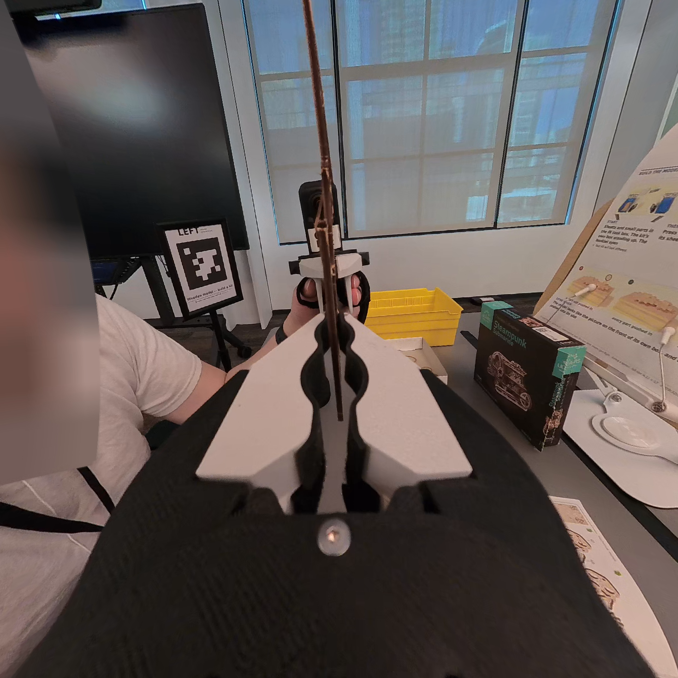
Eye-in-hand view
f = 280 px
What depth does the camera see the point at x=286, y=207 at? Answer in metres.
2.89 m

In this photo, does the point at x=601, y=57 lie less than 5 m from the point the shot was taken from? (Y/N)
Y

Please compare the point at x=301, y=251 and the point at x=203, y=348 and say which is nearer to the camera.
the point at x=203, y=348

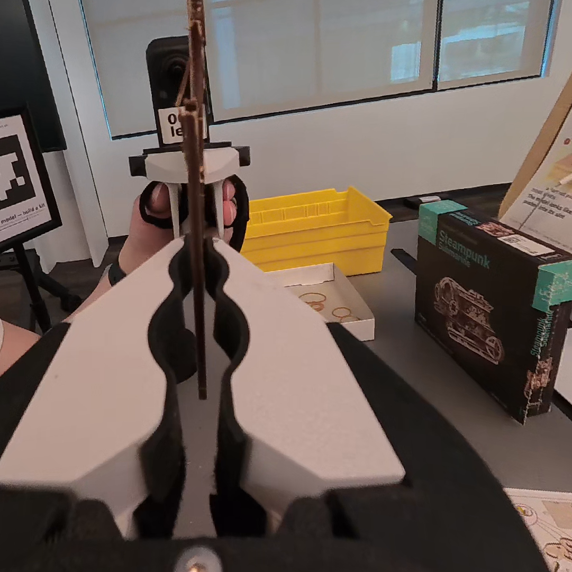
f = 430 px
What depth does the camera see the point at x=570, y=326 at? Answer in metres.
0.63 m

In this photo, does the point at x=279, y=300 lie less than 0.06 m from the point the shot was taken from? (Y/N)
N

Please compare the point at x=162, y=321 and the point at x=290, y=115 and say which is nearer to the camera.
the point at x=162, y=321

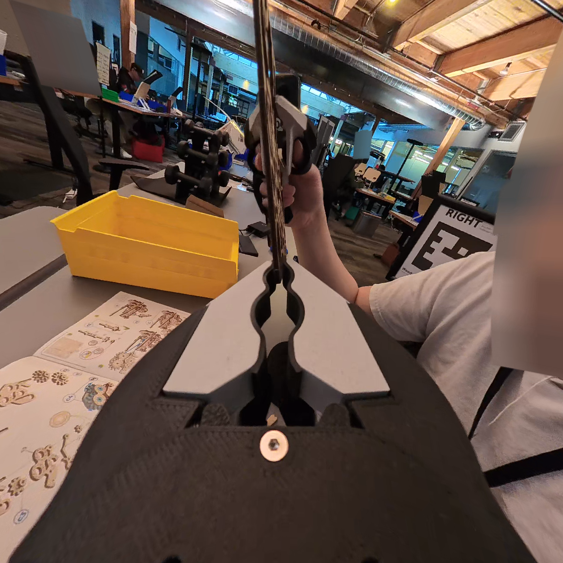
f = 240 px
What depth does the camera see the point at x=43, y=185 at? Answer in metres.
2.16 m

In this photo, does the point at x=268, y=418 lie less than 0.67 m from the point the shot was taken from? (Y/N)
Y

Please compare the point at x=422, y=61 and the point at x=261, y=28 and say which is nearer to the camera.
the point at x=261, y=28

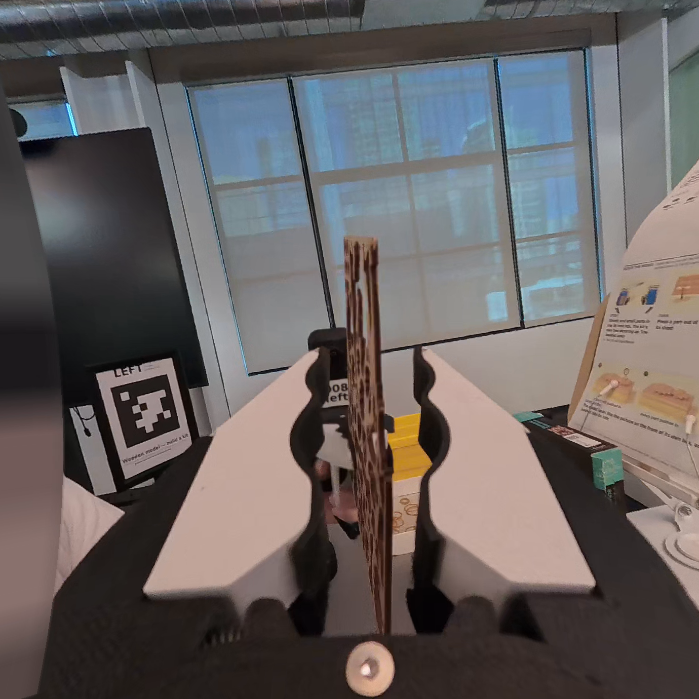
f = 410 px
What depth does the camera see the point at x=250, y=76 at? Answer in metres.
3.06 m

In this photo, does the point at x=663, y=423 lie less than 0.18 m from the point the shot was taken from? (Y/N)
N

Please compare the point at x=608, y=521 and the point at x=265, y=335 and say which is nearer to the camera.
the point at x=608, y=521

